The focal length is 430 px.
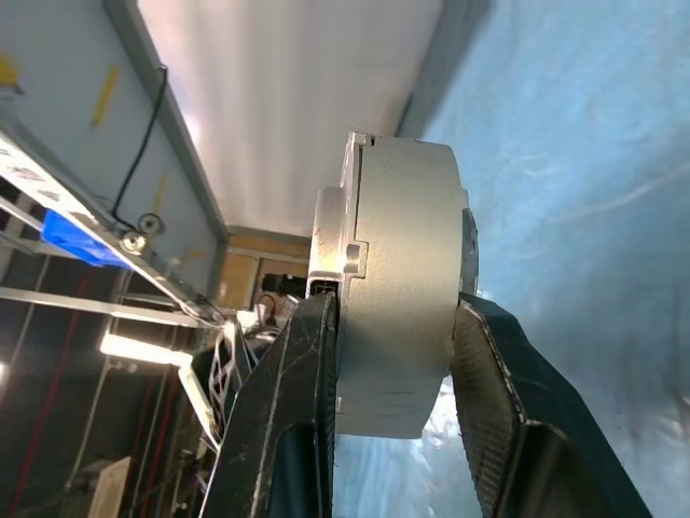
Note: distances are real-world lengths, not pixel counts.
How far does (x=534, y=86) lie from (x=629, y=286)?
16.1 centimetres

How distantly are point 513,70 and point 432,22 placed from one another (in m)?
0.385

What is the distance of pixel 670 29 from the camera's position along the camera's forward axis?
0.152 meters

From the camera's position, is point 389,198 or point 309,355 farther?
point 389,198

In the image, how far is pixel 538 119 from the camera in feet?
0.802

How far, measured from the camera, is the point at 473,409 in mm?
77

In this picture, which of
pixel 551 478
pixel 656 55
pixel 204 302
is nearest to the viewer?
pixel 551 478

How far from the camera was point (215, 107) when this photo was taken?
32.53 inches

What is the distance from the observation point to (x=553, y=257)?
20.1 centimetres

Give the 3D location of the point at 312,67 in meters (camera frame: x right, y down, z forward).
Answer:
(-0.048, -0.332, 0.725)

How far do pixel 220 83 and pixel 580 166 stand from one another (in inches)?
28.45

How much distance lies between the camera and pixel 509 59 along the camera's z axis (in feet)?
1.026

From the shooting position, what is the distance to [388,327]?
0.089 meters

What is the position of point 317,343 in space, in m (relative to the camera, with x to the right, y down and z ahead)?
(-0.004, 0.014, 0.073)

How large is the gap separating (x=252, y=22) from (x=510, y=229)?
57.5cm

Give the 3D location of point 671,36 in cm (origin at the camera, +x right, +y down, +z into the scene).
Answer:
(11.8, -8.1, 15.1)

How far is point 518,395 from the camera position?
2.47 inches

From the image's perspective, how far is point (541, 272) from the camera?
209mm

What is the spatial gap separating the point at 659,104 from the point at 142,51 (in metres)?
0.613

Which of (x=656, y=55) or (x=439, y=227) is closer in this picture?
(x=439, y=227)

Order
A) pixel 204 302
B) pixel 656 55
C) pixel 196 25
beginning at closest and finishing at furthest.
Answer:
pixel 656 55 → pixel 196 25 → pixel 204 302

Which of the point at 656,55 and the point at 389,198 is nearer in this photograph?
the point at 389,198

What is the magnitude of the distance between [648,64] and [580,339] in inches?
4.27
